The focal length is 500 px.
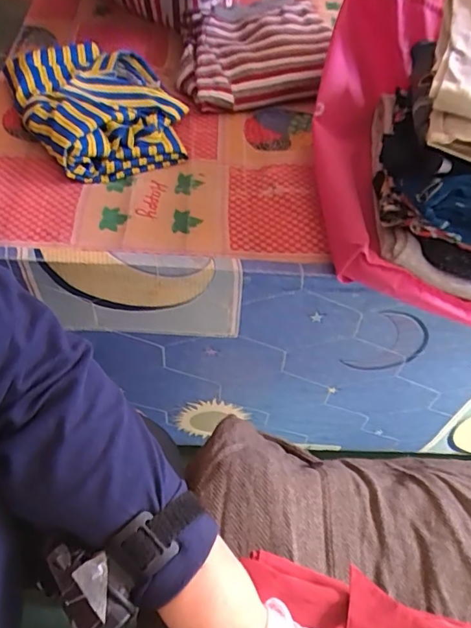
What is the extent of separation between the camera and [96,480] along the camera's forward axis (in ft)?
0.996

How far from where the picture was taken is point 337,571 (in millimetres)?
412

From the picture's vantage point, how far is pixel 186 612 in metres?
0.295

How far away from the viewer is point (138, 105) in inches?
26.14

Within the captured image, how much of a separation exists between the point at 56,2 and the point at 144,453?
90.9cm

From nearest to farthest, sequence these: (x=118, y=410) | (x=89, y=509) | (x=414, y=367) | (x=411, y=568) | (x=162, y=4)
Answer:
(x=89, y=509) → (x=118, y=410) → (x=411, y=568) → (x=414, y=367) → (x=162, y=4)

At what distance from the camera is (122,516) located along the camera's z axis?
0.993ft

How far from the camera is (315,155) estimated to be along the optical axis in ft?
2.164

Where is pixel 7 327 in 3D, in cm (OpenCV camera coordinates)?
(-13.9, 1.1, 29.9)

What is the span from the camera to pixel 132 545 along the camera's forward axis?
29.6 centimetres

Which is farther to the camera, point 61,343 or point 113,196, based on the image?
point 113,196

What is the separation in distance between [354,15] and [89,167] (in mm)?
379

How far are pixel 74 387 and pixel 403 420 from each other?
1.959ft

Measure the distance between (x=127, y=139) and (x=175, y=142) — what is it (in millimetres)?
59

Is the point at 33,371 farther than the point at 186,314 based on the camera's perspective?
No

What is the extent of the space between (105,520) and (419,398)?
0.542 m

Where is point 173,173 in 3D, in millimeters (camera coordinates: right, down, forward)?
(-77, -160, 639)

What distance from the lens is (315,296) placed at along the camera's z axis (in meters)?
0.569

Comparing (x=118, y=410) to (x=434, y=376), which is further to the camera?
(x=434, y=376)

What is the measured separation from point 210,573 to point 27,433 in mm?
150

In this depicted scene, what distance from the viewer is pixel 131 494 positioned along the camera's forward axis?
0.310 metres

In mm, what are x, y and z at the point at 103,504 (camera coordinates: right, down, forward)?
(-86, 125, 303)

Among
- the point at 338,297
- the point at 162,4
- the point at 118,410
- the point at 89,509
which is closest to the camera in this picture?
the point at 89,509
